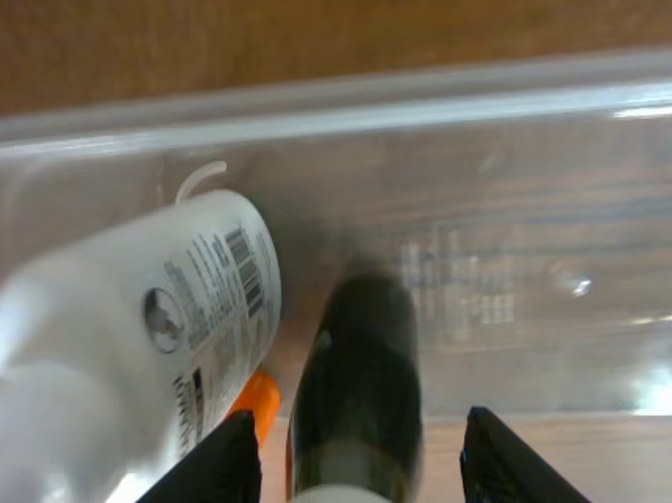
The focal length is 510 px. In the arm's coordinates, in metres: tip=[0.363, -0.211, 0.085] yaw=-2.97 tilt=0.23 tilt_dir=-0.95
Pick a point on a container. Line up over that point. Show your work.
Container: pixel (605, 200)
Going straight down, the gripper lands at: (370, 386)
Error right in the image: about 0.073 m
Error up in the image: about 0.032 m
Image right, in the arm's axes = (cos(yaw), sin(yaw)) = (cos(-2.97), sin(-2.97)) = (-0.985, -0.171)
Image up, in the arm's axes = (-sin(yaw), cos(yaw)) = (0.171, -0.985)
Move = error right * image right + error up * image up = 0.073 * (-0.985, -0.171) + 0.032 * (0.171, -0.985) = (-0.066, -0.044) m
New position = tip + move = (0.363, -0.211) + (-0.066, -0.044) = (0.297, -0.255) m
Length of the move = sqrt((-0.066)^2 + (-0.044)^2) = 0.079 m
Lined up before the move (within 0.02 m)? 0.079 >= 0.02, so no
